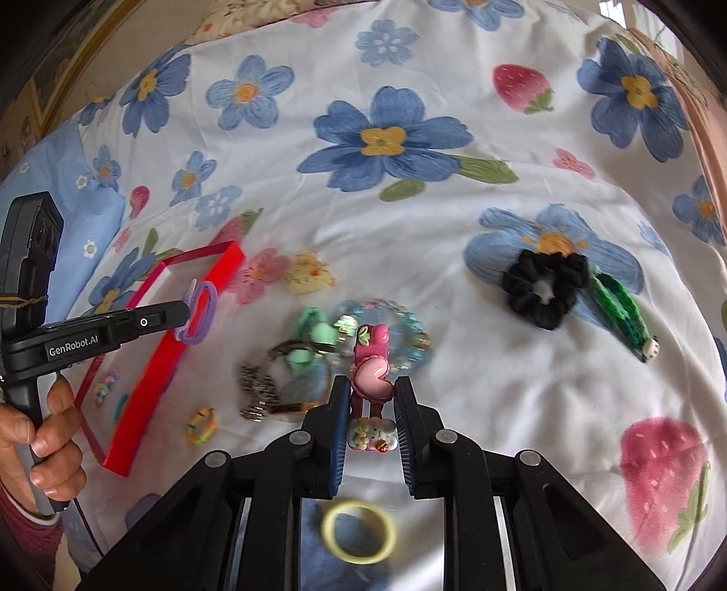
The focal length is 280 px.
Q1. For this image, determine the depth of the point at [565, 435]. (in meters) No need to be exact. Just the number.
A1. 0.12

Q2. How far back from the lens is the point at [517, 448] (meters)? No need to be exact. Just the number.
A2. 0.13

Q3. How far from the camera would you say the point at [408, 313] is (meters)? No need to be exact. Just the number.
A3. 0.21

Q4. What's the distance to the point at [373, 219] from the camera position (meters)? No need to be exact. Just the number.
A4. 0.29

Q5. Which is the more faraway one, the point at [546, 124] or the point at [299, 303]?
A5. point at [546, 124]

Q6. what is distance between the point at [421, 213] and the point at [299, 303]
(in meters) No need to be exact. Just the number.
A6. 0.15

